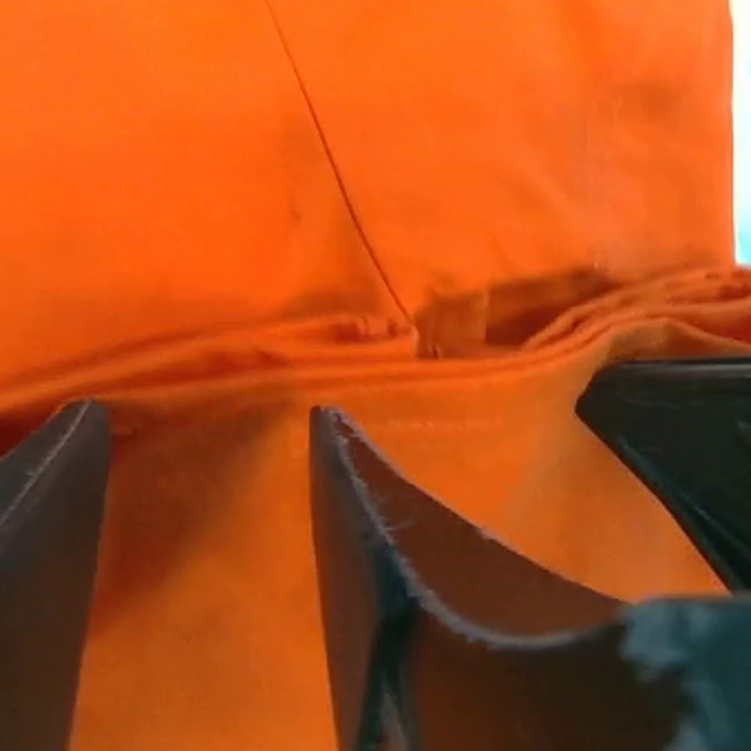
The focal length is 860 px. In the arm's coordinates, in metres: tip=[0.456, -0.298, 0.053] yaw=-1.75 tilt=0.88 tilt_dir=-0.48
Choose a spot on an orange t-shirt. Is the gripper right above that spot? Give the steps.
Orange t-shirt: pixel (310, 56)
Where the gripper would land: (177, 405)
Offset right in the picture ≈ 0.030 m
Offset up in the picture ≈ 0.070 m
Picture right, in the arm's axes = (cos(yaw), sin(yaw)) = (cos(-1.75), sin(-1.75)) = (-0.178, -0.984)
Picture up, in the arm's axes = (-sin(yaw), cos(yaw)) = (0.984, -0.178)
Move = offset right * picture right + offset up * picture up = 0.030 * (-0.178, -0.984) + 0.070 * (0.984, -0.178) = (0.064, -0.042) m
Target = tip + move = (0.456, -0.298) + (0.064, -0.042) = (0.520, -0.340) m
Length of the move = sqrt(0.064^2 + (-0.042)^2) = 0.077 m
Lined up (within 0.02 m)? 0.077 >= 0.02, so no
